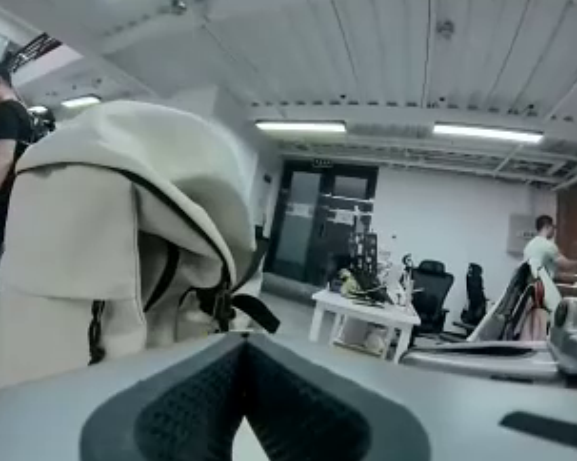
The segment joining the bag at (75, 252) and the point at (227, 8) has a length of 2.4 m.
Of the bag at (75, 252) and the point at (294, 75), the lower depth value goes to the bag at (75, 252).
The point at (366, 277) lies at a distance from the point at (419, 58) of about 2.1 m.
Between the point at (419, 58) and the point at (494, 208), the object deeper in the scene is the point at (494, 208).
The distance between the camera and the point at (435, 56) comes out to 2.2 m.
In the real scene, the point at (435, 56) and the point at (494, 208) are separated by 3.0 m, point to point.
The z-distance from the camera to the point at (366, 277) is 1.7 m.
